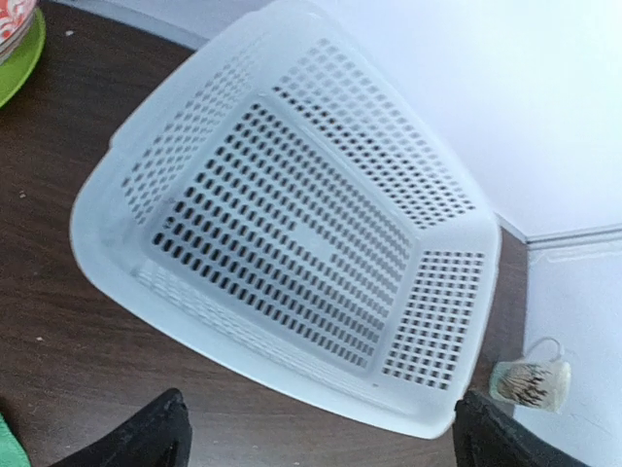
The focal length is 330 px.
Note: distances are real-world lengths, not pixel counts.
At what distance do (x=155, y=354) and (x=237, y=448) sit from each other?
116mm

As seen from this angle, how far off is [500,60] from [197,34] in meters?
0.313

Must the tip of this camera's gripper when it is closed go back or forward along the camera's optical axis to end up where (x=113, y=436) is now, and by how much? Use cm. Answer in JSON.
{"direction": "back", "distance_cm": 3.3}

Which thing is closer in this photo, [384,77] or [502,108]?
[384,77]

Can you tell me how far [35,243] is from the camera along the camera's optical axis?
7.28 inches

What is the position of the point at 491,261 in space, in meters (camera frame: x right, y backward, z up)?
(0.194, -0.335, -0.020)

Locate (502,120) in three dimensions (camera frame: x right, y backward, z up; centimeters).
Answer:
(23.0, -34.6, 15.4)

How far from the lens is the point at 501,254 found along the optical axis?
1.896 ft

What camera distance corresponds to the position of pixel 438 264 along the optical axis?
37.2 cm

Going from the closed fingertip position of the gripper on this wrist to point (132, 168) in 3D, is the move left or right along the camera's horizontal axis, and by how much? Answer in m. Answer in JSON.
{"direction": "left", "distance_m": 0.105}

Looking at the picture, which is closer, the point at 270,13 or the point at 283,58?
the point at 270,13

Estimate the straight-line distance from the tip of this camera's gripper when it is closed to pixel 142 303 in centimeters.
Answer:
10.3

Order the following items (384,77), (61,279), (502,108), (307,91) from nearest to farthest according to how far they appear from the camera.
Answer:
(61,279)
(384,77)
(307,91)
(502,108)

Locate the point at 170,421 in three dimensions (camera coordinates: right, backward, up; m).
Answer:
(-0.045, -0.081, -0.053)

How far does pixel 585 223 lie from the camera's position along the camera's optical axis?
0.568 metres

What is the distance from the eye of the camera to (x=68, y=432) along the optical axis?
0.176 metres

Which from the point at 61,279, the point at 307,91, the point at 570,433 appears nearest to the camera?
the point at 61,279

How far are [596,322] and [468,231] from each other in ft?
1.688

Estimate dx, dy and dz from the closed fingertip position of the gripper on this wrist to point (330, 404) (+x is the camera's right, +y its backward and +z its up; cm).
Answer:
(0.6, -10.1, -5.1)

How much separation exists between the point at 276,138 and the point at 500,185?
0.400m

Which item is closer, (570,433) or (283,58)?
(283,58)

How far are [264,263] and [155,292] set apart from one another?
0.467 feet

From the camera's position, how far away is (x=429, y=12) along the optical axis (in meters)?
0.231

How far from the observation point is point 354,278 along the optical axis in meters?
0.347

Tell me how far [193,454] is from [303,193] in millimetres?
269

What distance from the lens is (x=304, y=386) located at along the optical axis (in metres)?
0.186

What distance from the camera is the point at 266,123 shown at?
1.002ft
